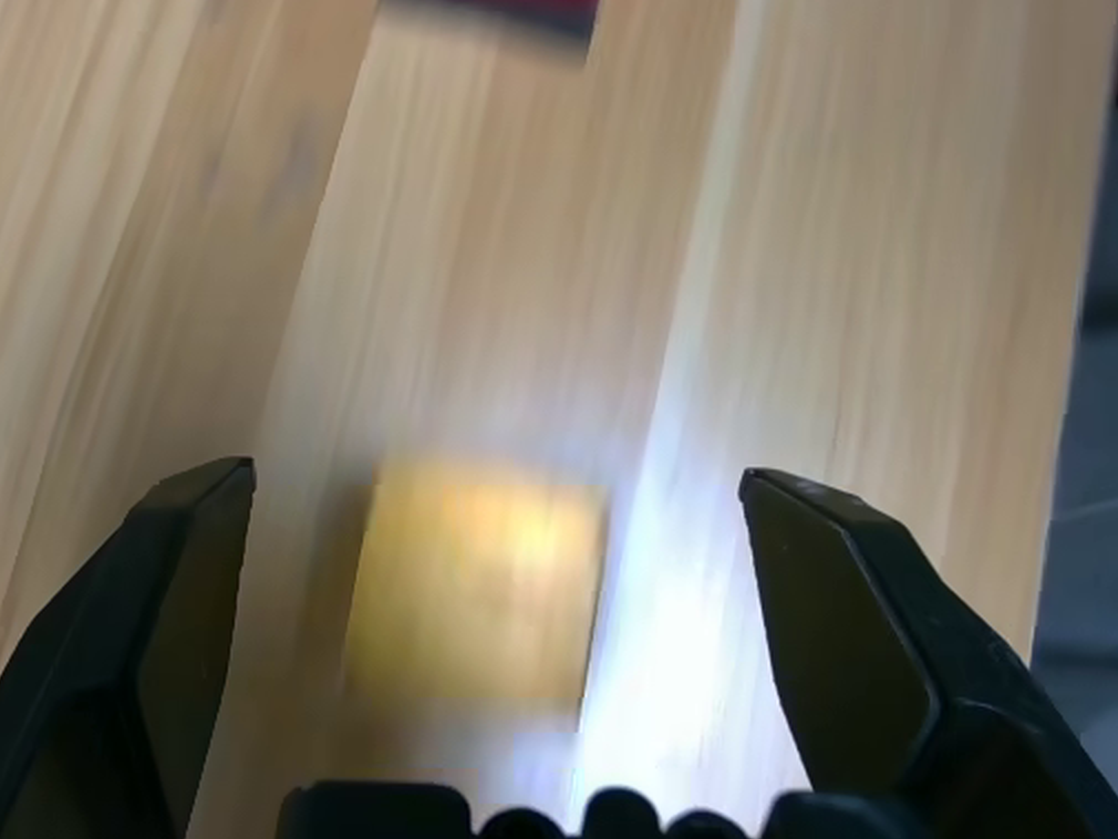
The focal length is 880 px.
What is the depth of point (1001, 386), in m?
0.18
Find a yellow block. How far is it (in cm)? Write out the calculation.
Pixel: (479, 561)
Edges: (356, 574), (595, 610)
Size in the image = √((595 - 356)² + (610 - 574)²) = 242 px
Physical size ≈ 3.8 cm
Distance from the camera = focal length · physical size / size in the image = 880 · 3.8 / 242 = 13.8 cm
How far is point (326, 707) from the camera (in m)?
0.17
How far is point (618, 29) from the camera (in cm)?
19.3
